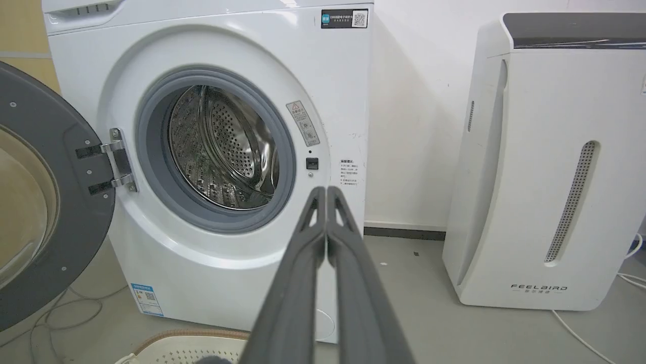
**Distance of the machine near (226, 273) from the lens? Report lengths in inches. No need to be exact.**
22 inches

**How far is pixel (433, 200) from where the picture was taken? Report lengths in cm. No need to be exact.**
95 centimeters

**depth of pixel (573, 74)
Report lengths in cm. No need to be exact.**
45 centimeters

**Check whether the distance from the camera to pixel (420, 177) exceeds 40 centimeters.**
yes

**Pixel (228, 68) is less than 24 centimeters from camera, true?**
no

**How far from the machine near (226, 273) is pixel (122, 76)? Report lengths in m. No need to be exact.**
0.45 meters

